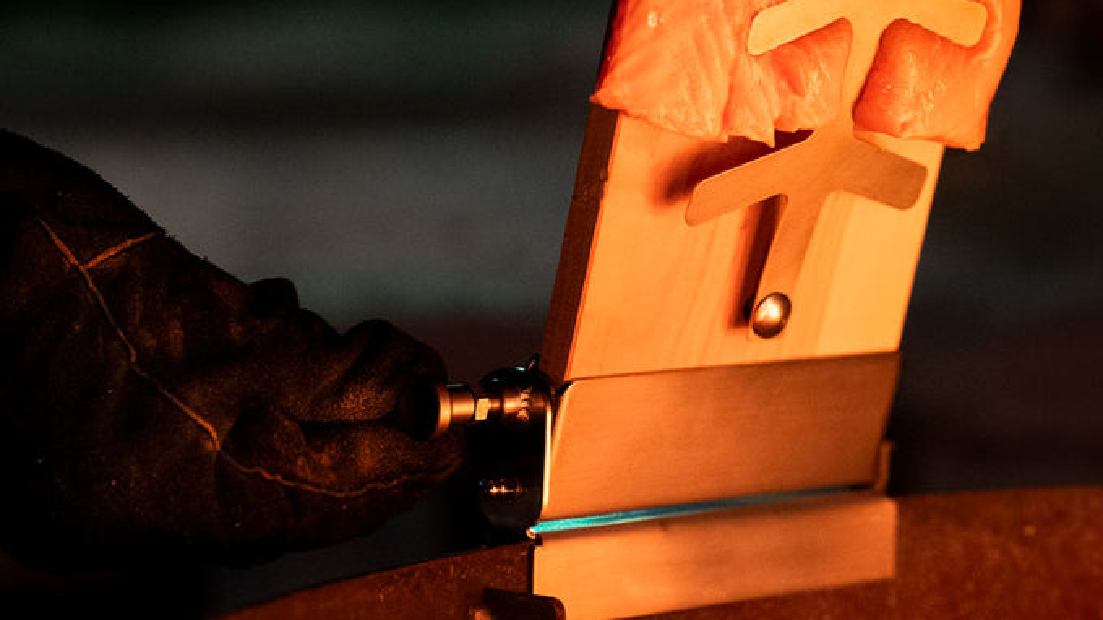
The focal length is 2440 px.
camera range to the point at (602, 317): 89cm
the metal clamp at (505, 440) depth value: 90cm
the metal bracket at (670, 437) camera range: 93cm
nearest to cam (the point at (114, 377)|the point at (965, 578)): the point at (114, 377)
the point at (552, 541) distance from lens: 91cm
Distance (the metal clamp at (505, 440), the metal bracket at (670, 437)): 7cm
distance between the point at (114, 377) and the point at (965, 578): 39cm
